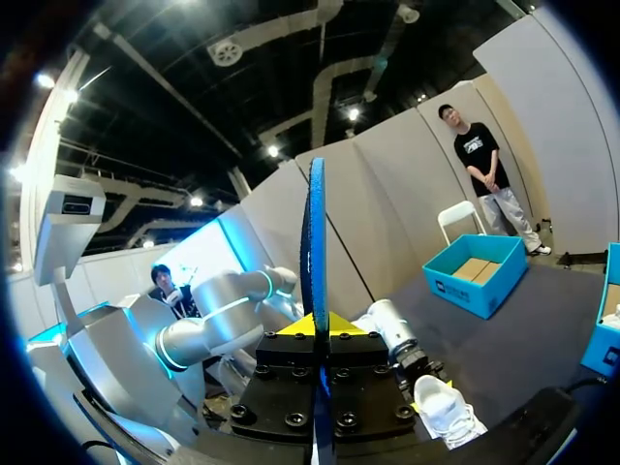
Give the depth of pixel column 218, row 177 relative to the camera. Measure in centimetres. The depth is 529.4cm.
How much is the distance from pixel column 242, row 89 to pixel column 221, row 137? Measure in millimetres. Roughly 1432mm.
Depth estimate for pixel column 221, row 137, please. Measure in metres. That's 4.161m.
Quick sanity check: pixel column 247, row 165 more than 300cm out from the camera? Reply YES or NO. YES
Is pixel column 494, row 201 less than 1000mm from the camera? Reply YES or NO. NO
